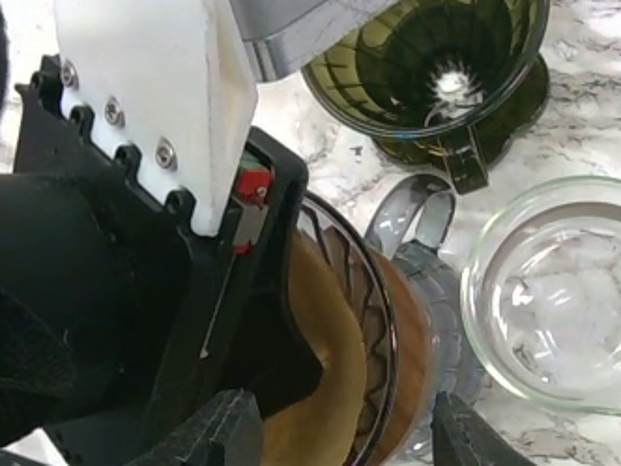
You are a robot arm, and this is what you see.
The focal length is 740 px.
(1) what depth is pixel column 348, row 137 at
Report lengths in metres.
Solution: about 0.398 metres
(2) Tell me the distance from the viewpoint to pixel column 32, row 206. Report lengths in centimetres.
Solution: about 15.3 centimetres
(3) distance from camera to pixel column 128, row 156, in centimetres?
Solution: about 16.2 centimetres
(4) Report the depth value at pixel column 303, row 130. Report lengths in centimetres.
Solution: about 40.8 centimetres
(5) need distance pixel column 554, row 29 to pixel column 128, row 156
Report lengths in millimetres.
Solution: about 274 millimetres
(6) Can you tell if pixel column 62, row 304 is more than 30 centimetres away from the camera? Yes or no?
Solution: no
